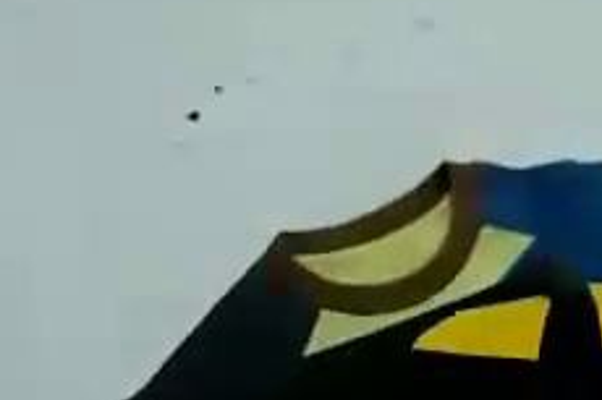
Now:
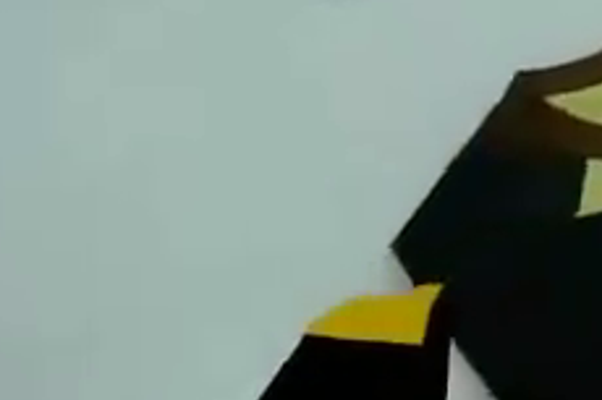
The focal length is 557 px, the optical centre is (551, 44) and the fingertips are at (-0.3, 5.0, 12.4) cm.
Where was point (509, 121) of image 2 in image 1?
[264, 273]
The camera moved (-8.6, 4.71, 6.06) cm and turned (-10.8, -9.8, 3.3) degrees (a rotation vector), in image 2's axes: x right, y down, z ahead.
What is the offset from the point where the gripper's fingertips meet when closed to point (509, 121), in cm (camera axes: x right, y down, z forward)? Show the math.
In image 1: (264, 273)
Lens distortion: too large to triangulate
Estimated depth ≈ 24.7 cm
Right of the camera = (x - centre x) * depth / focal length = (509 - 551) * 24.7 / 557 = -1.9 cm
Down from the camera = (y - centre y) * depth / focal length = (121 - 44) * 24.7 / 557 = 3.4 cm
From the fingertips = (right, down, depth) - fingertips = (-1.9, 3.4, 24.7) - (-0.3, 5.0, 12.4) = (-1.6, -1.6, 12.3) cm
Between the fingers? no
